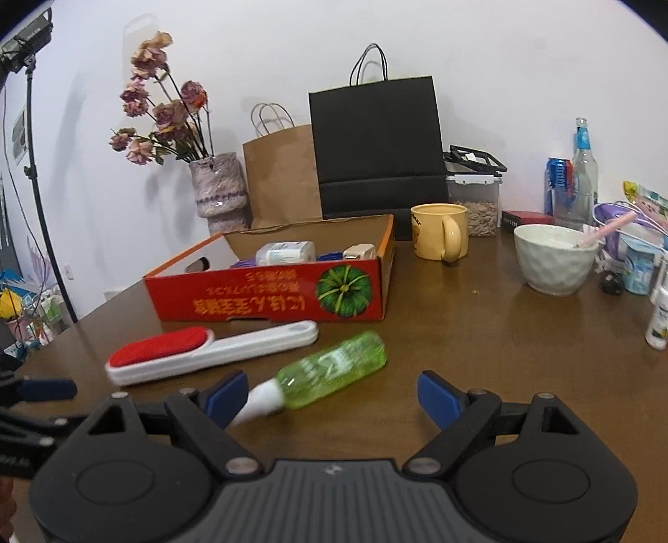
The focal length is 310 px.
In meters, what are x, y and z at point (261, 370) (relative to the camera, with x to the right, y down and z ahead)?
(-0.068, 0.064, 0.277)

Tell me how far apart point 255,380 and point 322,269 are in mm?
127

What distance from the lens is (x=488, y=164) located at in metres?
0.498

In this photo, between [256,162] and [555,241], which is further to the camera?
[256,162]

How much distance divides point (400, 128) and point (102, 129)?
3.657ft

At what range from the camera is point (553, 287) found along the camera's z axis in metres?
0.308

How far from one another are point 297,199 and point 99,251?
1062 mm

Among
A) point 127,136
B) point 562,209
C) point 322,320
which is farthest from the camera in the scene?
point 127,136

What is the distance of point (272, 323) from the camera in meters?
0.355

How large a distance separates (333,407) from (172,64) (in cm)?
102.3

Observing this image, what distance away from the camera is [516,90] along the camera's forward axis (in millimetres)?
476

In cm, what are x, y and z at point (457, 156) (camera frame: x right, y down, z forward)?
(22.8, -27.0, 50.5)

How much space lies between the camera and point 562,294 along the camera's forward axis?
1.021 ft

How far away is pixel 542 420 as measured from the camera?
0.069 metres

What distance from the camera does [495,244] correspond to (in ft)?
1.673

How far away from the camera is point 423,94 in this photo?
465 millimetres

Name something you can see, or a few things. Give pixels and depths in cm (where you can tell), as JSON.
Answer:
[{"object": "light stand", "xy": [39, 201]}, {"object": "yellow mug", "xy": [439, 236], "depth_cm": 45.0}, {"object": "red cardboard box", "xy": [267, 295], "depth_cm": 34.0}, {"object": "white bowl", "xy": [553, 259], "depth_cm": 28.6}, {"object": "brown paper bag", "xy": [280, 176], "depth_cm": 66.3}, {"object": "white cap", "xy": [263, 401], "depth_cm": 21.1}]

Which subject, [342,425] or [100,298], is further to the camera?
[100,298]
